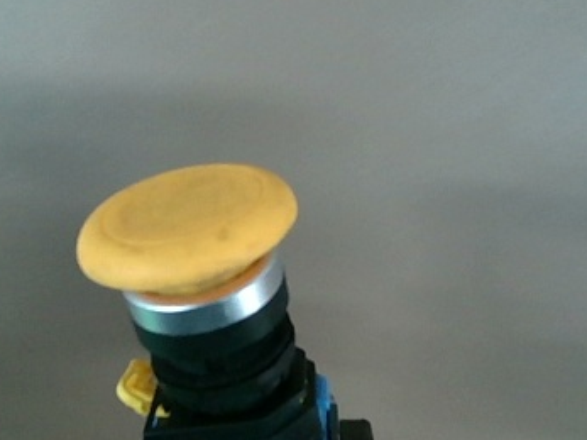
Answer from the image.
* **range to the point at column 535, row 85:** 24.3 cm.
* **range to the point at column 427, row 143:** 25.1 cm.
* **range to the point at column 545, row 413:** 26.7 cm.
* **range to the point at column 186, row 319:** 10.9 cm.
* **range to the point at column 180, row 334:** 11.0 cm.
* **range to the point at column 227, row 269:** 10.8 cm.
